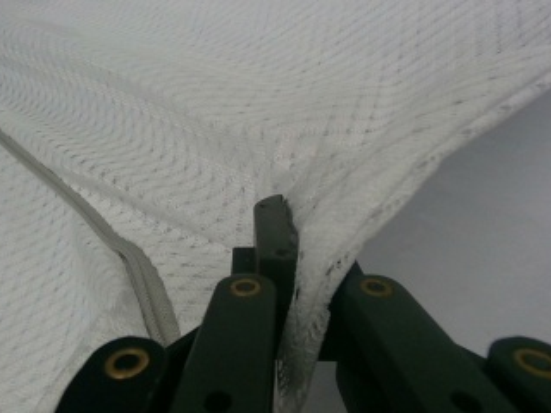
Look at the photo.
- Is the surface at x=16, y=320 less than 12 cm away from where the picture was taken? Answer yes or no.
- No.
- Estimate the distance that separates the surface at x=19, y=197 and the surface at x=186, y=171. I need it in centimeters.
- 10.5 cm.
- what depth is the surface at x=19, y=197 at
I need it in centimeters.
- 19.6 cm.
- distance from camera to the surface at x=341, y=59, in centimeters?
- 17.2 cm.
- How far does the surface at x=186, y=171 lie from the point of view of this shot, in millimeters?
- 166 mm.
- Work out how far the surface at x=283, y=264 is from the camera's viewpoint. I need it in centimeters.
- 8.0 cm.
